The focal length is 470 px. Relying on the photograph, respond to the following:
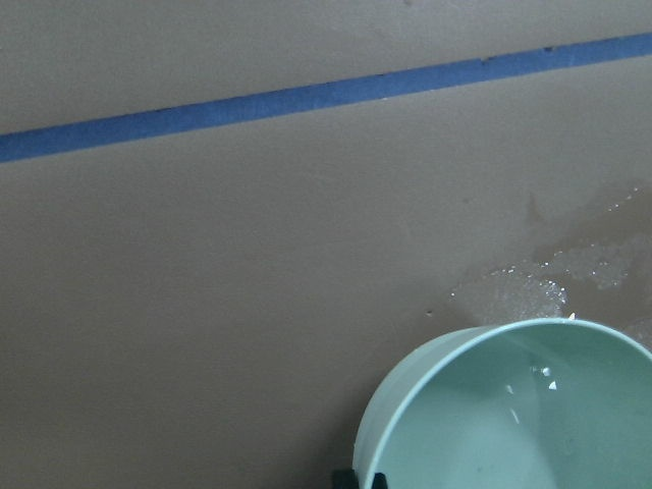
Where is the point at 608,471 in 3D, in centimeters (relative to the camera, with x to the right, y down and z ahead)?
(11.2, 8.9, 18.8)

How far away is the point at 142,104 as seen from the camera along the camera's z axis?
0.574 feet

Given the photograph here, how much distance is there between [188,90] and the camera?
0.18m

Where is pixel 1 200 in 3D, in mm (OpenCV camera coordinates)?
(-115, -17, 167)

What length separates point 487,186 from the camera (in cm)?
20.0

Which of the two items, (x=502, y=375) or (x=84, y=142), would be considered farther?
(x=502, y=375)

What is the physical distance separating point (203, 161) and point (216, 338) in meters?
0.07

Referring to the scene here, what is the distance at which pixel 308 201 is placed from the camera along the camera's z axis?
18.7 centimetres

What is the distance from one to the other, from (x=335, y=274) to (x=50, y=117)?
119 mm

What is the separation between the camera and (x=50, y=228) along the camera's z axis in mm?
171

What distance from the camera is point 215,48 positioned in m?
0.18

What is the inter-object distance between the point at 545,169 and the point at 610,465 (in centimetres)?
12.3

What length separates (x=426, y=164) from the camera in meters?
0.20

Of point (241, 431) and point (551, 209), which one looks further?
point (551, 209)

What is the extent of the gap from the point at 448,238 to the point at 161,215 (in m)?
0.12

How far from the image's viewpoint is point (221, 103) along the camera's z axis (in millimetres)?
180

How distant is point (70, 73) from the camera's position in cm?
17.0

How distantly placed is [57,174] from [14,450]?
0.332 ft

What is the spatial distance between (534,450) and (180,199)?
0.18m

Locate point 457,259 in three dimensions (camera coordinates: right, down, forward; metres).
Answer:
(0.055, 0.005, 0.199)
